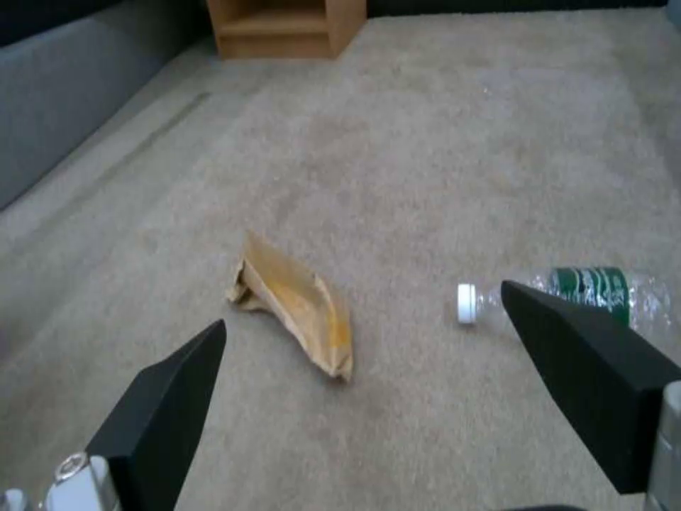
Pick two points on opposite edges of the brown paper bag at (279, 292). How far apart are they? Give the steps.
Real size ~ 15.0 cm
Endpoints: (239, 262), (353, 347)
Apparent size = sqrt((353 - 239)**2 + (347 - 262)**2) = 142 px
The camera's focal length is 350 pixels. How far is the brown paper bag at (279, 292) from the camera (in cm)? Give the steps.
Distance from the camera = focal length * real size / apparent size = 350 * 15.0 / 142 = 37.0 cm
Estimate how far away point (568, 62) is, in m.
0.762
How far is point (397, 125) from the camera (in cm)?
67.1
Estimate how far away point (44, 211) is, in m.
0.624
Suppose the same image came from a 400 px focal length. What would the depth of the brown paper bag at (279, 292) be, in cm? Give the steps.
Distance from the camera = focal length * real size / apparent size = 400 * 15.0 / 142 = 42.3 cm
